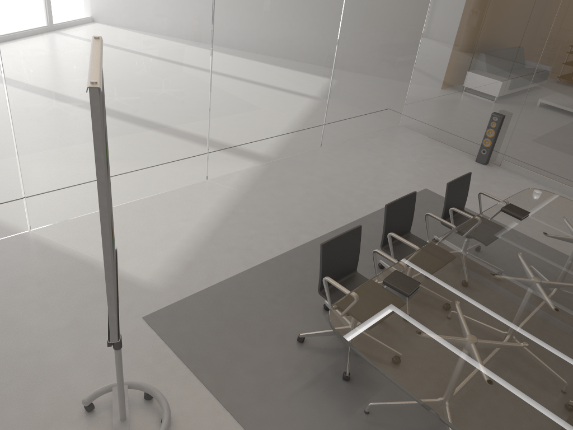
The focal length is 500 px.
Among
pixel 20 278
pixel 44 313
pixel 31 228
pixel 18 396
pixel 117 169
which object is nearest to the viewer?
pixel 18 396

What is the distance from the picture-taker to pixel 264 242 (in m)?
4.62

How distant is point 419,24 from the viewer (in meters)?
7.04

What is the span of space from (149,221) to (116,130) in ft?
2.88

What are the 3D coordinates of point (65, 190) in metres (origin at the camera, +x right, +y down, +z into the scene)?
(-1.96, -0.22, 4.40)

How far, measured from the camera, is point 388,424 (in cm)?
306

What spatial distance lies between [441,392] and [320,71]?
14.7ft

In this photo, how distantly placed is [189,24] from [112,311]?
3.33 m

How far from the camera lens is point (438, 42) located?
704cm

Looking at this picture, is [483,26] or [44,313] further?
[483,26]

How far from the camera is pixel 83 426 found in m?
2.81

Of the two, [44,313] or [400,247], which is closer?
[44,313]

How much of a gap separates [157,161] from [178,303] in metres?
1.75

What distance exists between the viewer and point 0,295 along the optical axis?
11.9 feet

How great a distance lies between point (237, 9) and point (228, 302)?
2824mm

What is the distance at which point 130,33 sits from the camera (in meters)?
4.16

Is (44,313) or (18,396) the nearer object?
(18,396)

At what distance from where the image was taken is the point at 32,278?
381 cm

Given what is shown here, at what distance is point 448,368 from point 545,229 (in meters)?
1.99

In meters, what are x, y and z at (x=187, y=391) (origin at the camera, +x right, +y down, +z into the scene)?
(-0.62, 1.10, 3.10)

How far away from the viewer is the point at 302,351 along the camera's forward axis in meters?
3.49

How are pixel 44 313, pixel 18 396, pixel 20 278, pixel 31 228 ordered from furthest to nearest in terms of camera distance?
pixel 31 228, pixel 20 278, pixel 44 313, pixel 18 396

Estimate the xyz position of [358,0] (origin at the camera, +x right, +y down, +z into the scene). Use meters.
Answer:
(0.87, -2.56, 5.94)
